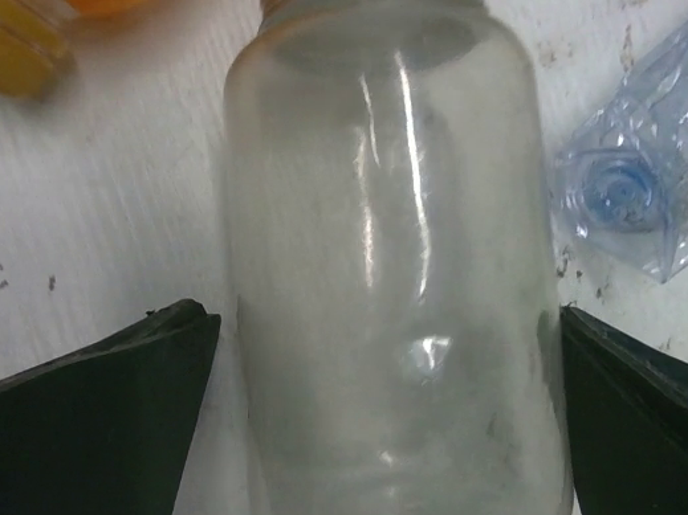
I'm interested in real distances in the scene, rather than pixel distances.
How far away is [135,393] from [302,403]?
0.042m

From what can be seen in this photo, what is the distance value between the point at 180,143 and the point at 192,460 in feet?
0.284

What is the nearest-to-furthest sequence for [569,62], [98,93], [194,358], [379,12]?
[379,12] < [194,358] < [98,93] < [569,62]

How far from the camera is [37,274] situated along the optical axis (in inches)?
6.08

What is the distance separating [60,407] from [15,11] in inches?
3.38

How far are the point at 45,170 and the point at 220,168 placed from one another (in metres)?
0.044

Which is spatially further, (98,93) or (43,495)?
(98,93)

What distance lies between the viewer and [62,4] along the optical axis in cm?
12.8

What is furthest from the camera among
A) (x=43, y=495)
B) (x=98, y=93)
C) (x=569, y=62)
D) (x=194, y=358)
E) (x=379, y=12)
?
(x=569, y=62)

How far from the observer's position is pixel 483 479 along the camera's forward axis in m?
0.130

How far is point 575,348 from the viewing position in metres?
0.114

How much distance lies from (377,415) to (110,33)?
4.83 inches

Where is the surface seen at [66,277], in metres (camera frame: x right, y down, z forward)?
(-0.072, 0.005, 0.156)

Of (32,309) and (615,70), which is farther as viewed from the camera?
(615,70)

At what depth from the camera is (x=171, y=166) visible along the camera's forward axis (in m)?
0.161

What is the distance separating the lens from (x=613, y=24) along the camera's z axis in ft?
0.610

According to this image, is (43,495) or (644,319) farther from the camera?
(644,319)

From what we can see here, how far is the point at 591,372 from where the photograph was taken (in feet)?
0.347

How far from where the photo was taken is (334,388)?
0.432 ft

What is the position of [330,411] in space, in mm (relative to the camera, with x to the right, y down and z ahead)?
(-3, 35, 131)

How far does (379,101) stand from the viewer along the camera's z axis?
0.123 m

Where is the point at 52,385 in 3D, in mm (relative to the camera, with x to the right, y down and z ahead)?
(-43, 19, 88)
